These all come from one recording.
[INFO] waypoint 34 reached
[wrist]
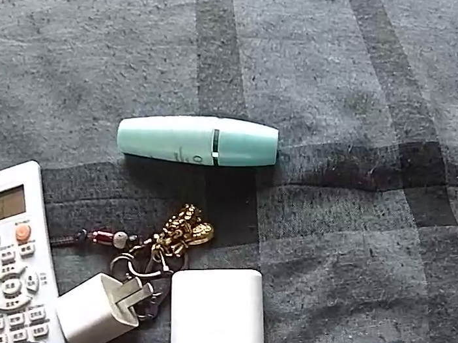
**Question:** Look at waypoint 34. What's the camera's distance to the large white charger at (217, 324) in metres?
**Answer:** 0.175 m

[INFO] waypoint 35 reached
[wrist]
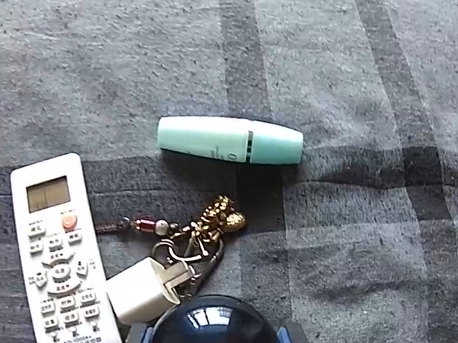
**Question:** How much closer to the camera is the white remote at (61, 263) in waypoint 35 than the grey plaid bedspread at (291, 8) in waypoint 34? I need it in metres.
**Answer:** 0.042 m

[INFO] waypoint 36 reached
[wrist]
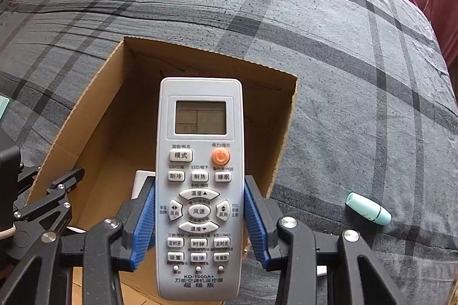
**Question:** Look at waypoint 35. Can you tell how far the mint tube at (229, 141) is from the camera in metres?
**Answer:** 0.230 m

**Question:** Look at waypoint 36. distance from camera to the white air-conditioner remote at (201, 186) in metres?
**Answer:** 0.108 m

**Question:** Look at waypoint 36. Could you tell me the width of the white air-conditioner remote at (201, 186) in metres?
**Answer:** 0.045 m

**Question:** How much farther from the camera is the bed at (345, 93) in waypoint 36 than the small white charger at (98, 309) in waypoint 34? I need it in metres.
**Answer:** 0.144 m

